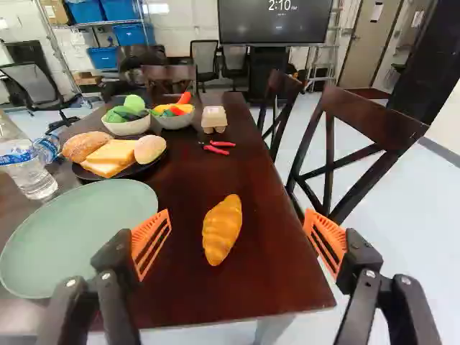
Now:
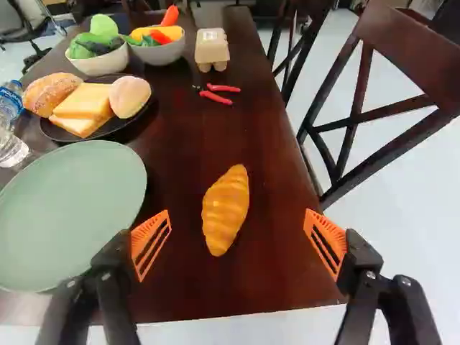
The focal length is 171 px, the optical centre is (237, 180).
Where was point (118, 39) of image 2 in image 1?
[144, 111]
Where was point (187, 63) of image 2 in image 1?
[194, 128]
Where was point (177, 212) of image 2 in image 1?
[180, 231]
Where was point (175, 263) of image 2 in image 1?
[177, 274]
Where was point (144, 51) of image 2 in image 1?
[163, 119]
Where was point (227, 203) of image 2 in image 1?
[223, 219]
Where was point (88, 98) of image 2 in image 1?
[116, 149]
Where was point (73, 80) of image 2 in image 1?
[105, 136]
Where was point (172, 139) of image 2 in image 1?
[180, 178]
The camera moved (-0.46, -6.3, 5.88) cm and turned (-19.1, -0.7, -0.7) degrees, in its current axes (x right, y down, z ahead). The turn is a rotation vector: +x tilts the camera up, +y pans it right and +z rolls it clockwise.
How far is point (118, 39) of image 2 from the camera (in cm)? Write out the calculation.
Same point in image 1: (144, 111)
Lens distortion: too large to triangulate
Depth ≈ 40.8 cm
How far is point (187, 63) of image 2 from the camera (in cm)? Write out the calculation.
Same point in image 1: (194, 128)
Lens distortion: small
With the camera's turn undone = (194, 128) rotated by (19.1, 0.7, 0.7) degrees = (190, 55)
Shift in y = 55 - 63 = -8 px, too small to triangulate
Depth ≈ 50.6 cm
